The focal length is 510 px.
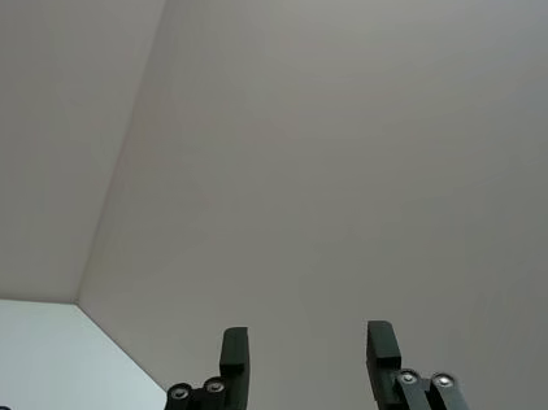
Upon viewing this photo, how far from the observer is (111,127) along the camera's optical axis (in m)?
0.82

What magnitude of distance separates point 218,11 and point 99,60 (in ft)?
0.67

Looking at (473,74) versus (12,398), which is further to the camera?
(12,398)

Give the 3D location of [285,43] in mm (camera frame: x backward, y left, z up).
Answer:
(-603, -13, 192)

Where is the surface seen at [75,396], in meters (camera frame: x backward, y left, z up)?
(-0.560, 0.212, -0.206)

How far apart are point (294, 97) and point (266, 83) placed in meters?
0.06

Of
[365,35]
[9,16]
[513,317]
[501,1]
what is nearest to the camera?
[513,317]

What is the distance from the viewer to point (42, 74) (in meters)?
0.74

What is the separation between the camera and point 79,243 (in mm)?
841

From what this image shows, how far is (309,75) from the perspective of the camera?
0.56 metres

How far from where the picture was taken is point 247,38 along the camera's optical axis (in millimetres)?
659

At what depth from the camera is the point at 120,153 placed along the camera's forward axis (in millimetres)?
845

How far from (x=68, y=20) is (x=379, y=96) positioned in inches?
19.70

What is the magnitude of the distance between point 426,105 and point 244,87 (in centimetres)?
26.7

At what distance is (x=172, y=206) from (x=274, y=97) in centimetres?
21.8

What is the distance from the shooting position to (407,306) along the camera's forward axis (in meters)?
0.42

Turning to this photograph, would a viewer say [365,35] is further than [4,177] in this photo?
No

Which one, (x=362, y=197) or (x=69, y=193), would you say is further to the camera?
(x=69, y=193)

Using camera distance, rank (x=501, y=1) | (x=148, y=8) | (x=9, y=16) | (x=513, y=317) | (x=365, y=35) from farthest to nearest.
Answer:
(x=148, y=8), (x=9, y=16), (x=365, y=35), (x=501, y=1), (x=513, y=317)

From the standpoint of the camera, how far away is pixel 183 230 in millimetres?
674

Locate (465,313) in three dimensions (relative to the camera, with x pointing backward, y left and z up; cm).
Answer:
(-38.7, -14.7, -8.3)

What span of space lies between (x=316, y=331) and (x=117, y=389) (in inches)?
10.33

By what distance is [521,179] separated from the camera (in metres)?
0.38
